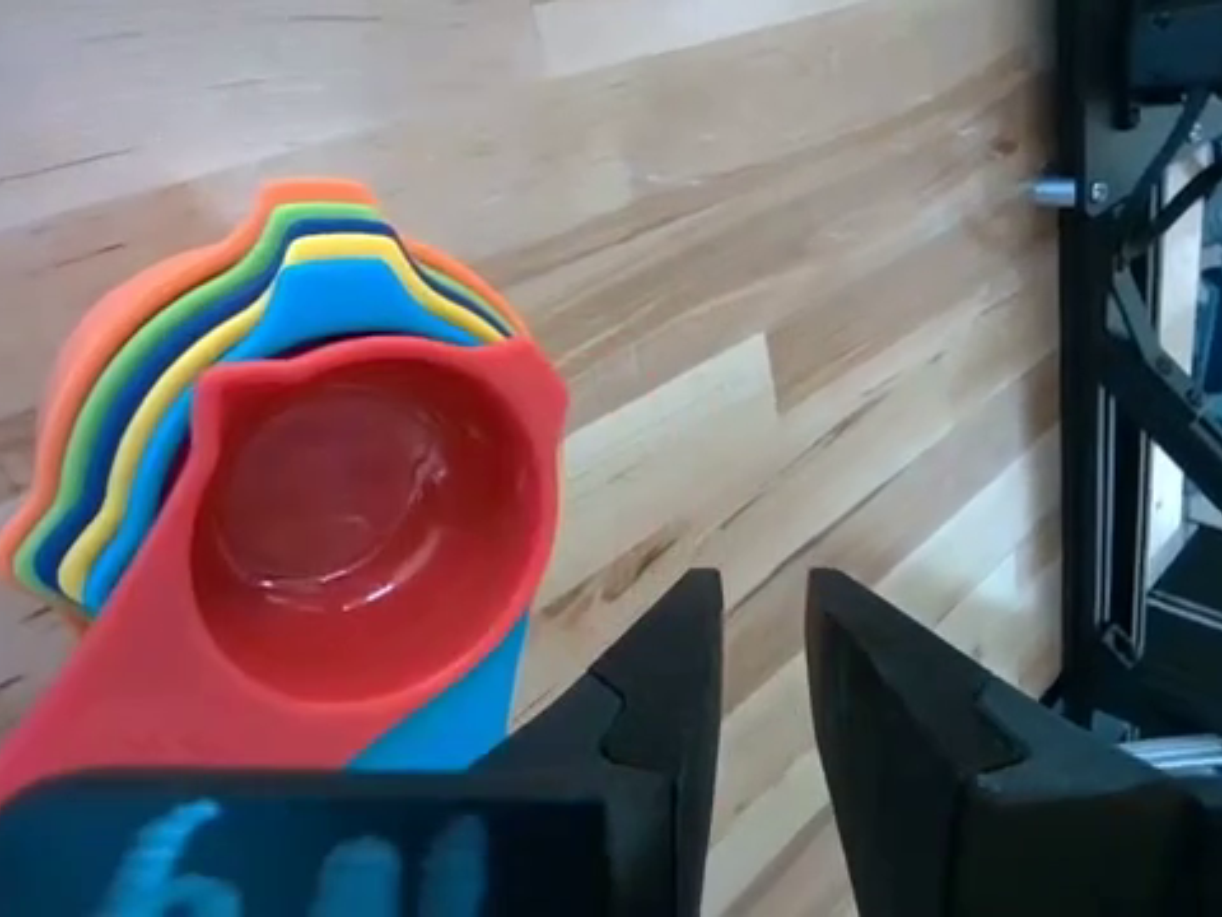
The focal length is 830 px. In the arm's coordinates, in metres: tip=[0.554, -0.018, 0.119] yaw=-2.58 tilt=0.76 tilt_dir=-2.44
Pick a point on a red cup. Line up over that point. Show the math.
Red cup: at (362, 520)
Going straight down, the gripper lands at: (532, 511)
Offset right in the picture ≈ -0.025 m
Offset up in the picture ≈ 0.000 m
Picture right, in the arm's axes = (cos(yaw), sin(yaw)) = (cos(-2.58), sin(-2.58)) = (-0.846, -0.533)
Picture up, in the arm's axes = (-sin(yaw), cos(yaw)) = (0.533, -0.846)
Move = offset right × picture right + offset up × picture up = -0.025 × (-0.846, -0.533) + 0.000 × (0.533, -0.846) = (0.021, 0.013) m
Goal = tip + move = (0.554, -0.018) + (0.021, 0.013) = (0.575, -0.005) m
Distance to move = √(0.021² + 0.013²) = 0.025 m
Lined up before moving (within 0.02 m)? 0.025 ≥ 0.02, so no
